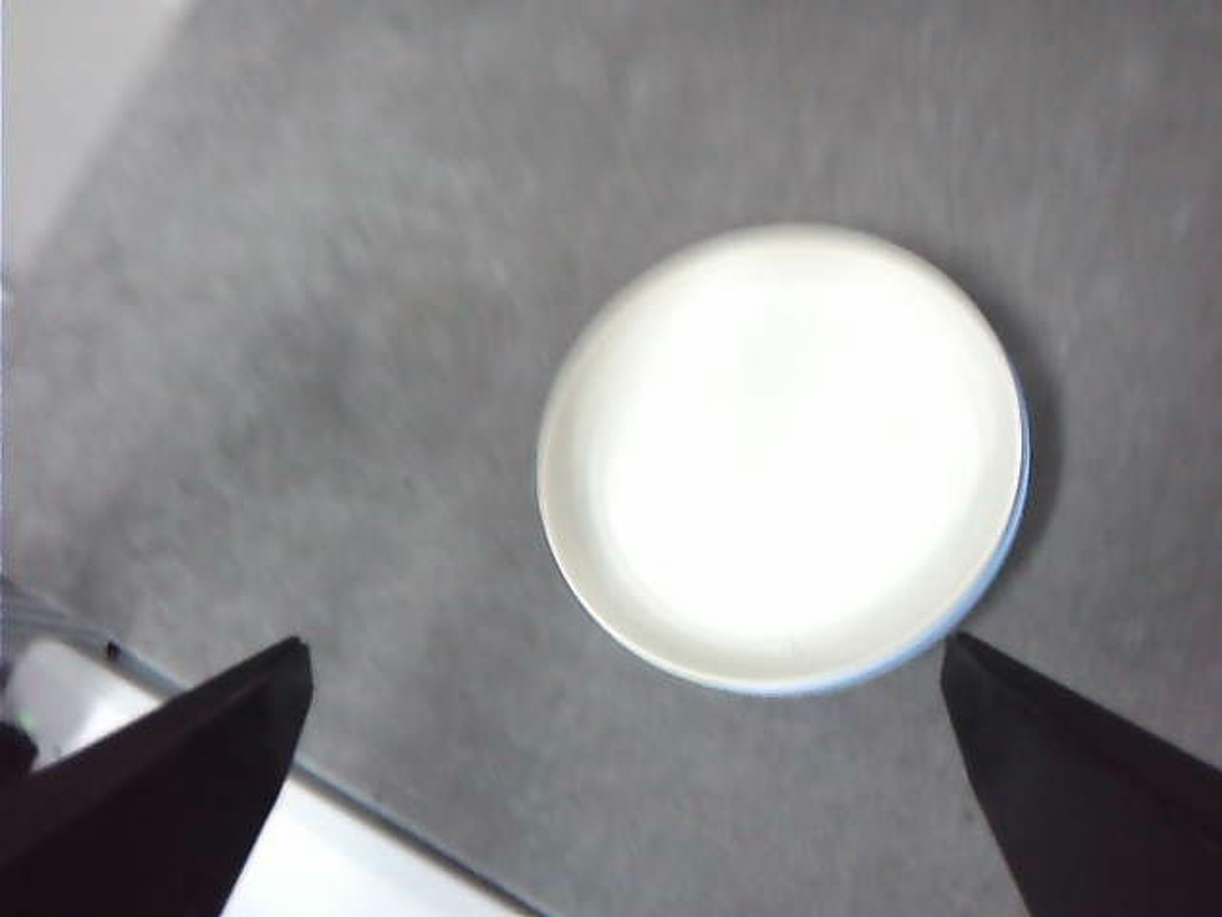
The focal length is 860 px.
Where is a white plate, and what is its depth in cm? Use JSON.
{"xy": [783, 438], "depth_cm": 38.8}
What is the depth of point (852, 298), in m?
0.39
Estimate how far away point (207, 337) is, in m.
0.59
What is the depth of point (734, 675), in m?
0.34
